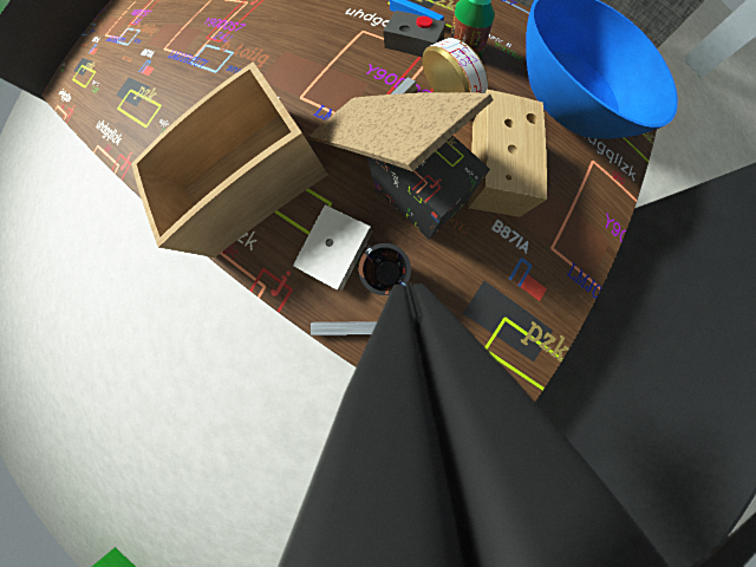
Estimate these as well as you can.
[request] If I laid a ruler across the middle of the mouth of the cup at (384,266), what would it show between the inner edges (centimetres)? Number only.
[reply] 3.9
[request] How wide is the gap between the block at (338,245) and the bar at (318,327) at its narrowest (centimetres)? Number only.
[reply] 3.5
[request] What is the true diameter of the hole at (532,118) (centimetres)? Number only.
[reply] 1.3
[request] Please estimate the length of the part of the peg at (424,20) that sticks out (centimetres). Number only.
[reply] 0.6
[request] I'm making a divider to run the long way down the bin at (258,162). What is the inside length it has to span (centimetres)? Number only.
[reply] 16.1
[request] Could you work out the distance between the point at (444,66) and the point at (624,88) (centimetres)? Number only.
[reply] 30.1
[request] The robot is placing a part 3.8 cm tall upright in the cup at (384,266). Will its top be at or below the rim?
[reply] Yes
